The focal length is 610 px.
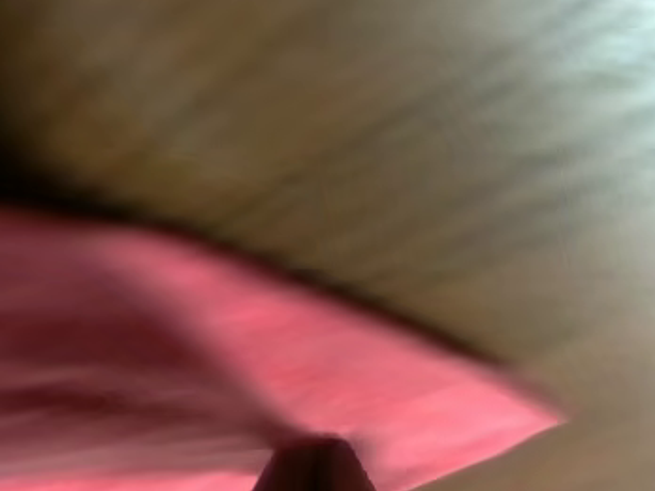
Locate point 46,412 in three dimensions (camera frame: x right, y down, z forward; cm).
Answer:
(-3.5, 2.1, 7.6)

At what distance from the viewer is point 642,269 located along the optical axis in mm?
77

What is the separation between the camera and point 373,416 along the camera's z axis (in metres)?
0.095

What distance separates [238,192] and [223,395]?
37 mm

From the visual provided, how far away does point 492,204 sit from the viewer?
0.201 ft

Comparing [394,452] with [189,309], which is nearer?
[189,309]

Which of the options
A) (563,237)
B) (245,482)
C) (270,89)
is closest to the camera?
(270,89)

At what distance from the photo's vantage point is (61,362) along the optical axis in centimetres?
6.8

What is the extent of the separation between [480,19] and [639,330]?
63 millimetres

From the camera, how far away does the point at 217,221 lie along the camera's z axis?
56mm

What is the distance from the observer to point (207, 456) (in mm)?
95

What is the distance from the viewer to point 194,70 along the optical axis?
0.044 m

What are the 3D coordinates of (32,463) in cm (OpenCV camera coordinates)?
(-4.2, 3.1, 8.6)

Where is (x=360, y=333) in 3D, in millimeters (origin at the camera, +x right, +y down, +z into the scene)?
(4, 11, 75)

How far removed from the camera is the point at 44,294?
58 millimetres

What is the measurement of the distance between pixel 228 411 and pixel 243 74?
0.177ft

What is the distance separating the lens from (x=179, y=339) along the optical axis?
0.226 ft

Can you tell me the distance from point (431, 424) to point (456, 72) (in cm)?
6.9

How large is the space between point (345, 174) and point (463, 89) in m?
0.012

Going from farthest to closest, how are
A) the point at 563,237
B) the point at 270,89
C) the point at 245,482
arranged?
the point at 245,482 > the point at 563,237 > the point at 270,89

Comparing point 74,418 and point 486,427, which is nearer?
point 74,418

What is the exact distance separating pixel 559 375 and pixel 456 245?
0.144 feet

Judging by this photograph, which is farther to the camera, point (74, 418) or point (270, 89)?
point (74, 418)
